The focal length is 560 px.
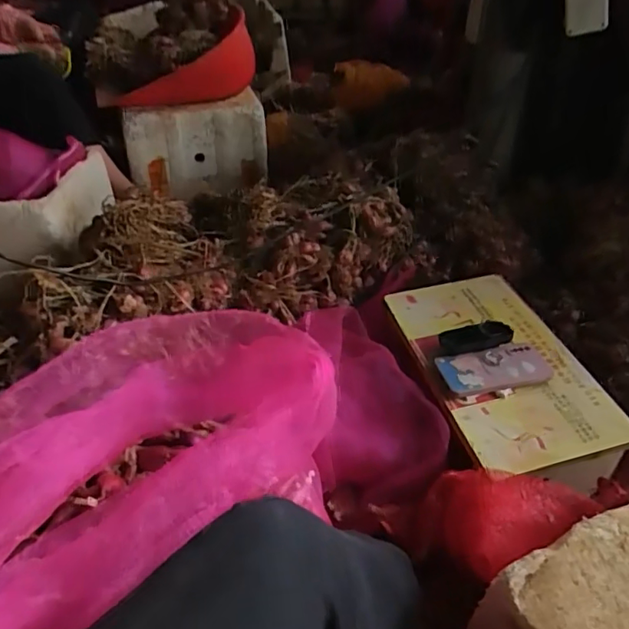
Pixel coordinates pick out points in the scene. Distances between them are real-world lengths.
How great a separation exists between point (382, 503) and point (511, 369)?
0.279m

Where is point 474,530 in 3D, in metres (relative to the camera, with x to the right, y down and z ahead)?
(0.170, 0.230, 0.592)

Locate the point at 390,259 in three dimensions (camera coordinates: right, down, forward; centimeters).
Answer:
(15.0, -10.9, 110.4)

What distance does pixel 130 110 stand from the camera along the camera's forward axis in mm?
1373

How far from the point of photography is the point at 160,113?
1341 millimetres

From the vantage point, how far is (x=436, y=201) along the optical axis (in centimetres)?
125.6

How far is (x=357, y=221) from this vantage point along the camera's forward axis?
1.050m

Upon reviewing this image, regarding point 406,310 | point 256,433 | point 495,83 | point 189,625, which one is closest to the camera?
point 189,625

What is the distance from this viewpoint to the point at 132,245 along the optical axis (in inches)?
39.14

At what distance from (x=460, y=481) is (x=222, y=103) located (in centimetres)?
114.9

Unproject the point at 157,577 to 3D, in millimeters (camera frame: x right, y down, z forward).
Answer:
(-95, 160, 338)

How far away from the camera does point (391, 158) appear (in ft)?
4.075

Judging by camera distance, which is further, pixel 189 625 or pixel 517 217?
pixel 517 217

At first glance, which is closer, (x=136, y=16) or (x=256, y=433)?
(x=256, y=433)

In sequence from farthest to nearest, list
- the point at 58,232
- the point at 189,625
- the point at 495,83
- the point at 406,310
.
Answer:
1. the point at 495,83
2. the point at 58,232
3. the point at 406,310
4. the point at 189,625

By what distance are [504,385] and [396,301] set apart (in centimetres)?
23.9

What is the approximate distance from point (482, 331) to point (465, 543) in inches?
14.28

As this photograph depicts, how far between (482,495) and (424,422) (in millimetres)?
168

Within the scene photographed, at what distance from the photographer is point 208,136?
146.4 cm

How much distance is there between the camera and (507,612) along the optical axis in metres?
0.493

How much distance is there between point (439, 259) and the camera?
3.695ft

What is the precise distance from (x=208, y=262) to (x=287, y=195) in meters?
0.241

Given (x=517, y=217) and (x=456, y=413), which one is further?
(x=517, y=217)
